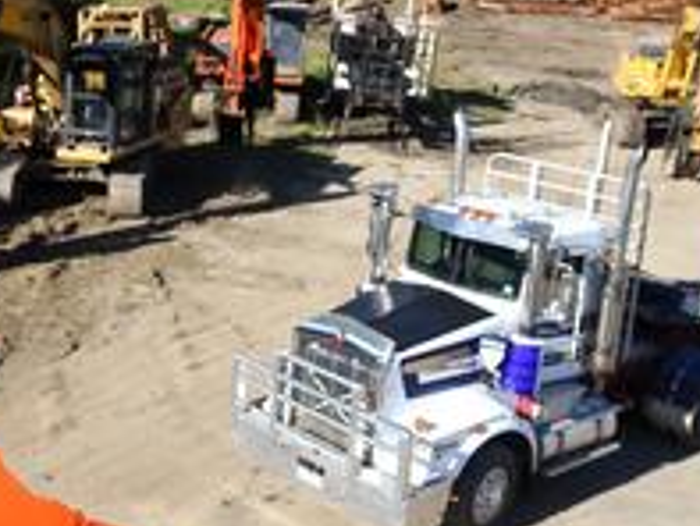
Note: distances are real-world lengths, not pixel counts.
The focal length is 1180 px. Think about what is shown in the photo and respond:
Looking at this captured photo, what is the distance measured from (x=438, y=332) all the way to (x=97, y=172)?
310 inches

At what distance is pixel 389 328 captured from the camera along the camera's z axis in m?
8.58

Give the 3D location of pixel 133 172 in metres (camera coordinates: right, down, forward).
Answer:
(-2.90, -1.20, 15.47)

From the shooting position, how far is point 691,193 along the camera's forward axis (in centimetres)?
1883

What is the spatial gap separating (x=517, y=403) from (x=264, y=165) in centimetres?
1037

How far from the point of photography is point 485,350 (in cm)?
881

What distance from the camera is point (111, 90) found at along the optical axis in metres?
15.0

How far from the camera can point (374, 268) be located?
931 centimetres

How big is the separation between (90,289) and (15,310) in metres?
1.02

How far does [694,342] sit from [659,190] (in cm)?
829

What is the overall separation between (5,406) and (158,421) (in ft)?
4.48

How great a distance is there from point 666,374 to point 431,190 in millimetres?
7760

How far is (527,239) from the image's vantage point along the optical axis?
875 centimetres

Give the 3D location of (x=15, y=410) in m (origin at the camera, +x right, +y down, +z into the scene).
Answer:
(-2.91, 1.29, 10.10)

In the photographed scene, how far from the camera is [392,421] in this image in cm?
823

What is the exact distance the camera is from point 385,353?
8.33 meters

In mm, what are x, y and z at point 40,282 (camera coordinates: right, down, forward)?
(-3461, 235, 12927)

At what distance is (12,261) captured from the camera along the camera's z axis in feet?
44.0
